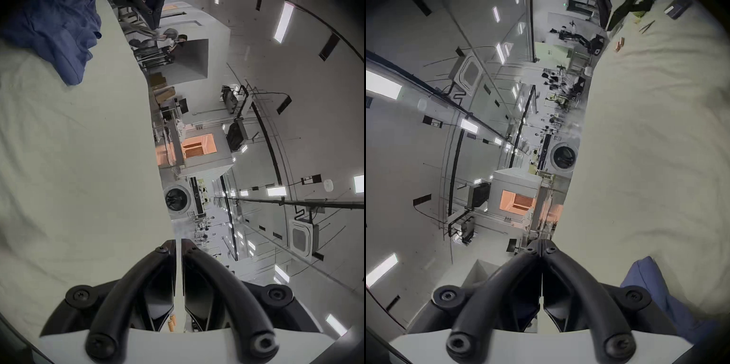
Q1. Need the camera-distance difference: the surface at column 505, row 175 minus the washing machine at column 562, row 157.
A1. The surface at column 505, row 175 is more remote from the camera than the washing machine at column 562, row 157 by 4.66 m.

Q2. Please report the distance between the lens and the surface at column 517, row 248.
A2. Seen from the camera, the surface at column 517, row 248 lies at a depth of 5.58 m.

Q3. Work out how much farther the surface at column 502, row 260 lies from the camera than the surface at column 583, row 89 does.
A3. The camera's distance to the surface at column 502, row 260 is greater than its distance to the surface at column 583, row 89 by 0.88 m.

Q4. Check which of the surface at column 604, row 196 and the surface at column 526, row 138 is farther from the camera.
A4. Measured from the camera, the farther of the surface at column 604, row 196 and the surface at column 526, row 138 is the surface at column 526, row 138.

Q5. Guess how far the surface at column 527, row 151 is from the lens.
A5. Measured from the camera, the surface at column 527, row 151 is 8.79 m away.

